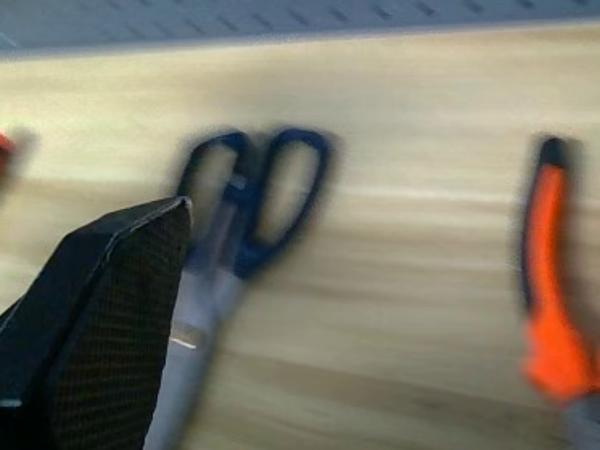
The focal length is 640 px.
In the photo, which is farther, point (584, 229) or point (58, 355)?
point (584, 229)

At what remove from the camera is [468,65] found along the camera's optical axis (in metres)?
0.299

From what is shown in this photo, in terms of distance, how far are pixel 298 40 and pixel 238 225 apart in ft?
0.430

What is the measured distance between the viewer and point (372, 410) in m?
0.240

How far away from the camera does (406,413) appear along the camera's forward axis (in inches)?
9.22

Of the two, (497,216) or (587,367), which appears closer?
(587,367)

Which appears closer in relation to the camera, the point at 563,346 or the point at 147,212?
the point at 147,212

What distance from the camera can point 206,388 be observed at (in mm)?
273

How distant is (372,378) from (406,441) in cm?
2.6

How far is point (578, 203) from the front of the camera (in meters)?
0.239

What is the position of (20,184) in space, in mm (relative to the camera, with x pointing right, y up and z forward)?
(-170, 26, 397)

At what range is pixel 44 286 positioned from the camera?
2.85 inches

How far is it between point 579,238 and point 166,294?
18.7 cm

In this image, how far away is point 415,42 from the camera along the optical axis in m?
0.320

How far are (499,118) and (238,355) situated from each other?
0.505 feet

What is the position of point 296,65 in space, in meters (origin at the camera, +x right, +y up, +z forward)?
(-0.002, 0.090, 0.351)

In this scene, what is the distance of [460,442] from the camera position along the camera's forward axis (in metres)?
0.222

